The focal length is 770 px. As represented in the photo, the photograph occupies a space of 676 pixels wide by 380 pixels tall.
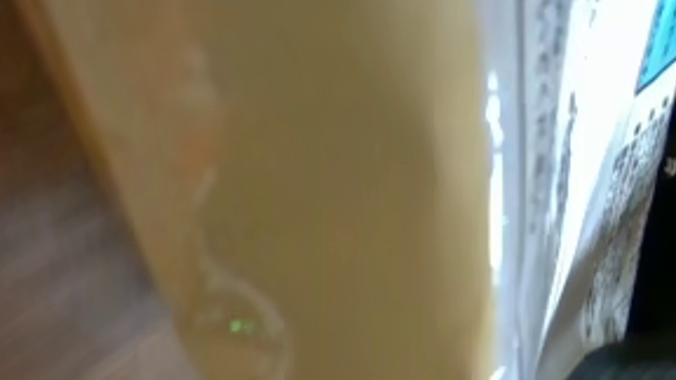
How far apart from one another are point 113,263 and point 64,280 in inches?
0.40

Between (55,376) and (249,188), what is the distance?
0.089 metres

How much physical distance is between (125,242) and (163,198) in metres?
0.064

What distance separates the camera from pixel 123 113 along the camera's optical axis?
0.213ft

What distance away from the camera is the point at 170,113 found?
64mm

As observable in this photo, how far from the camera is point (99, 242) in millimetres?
121

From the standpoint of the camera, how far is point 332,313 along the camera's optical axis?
67mm

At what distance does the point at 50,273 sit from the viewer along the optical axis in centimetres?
11.6

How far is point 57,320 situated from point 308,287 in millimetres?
73

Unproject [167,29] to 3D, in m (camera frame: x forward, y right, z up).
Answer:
(0.061, -0.012, 0.012)

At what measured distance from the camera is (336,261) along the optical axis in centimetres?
6.6

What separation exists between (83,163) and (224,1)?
0.177 feet

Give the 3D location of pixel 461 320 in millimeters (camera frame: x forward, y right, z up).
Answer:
(67, 11, -12)

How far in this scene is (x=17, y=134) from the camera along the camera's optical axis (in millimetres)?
93

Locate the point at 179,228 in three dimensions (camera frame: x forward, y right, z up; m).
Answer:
(0.068, -0.013, -0.003)

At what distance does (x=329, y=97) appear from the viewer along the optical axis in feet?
0.202

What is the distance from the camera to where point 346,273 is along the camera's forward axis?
6.6 centimetres
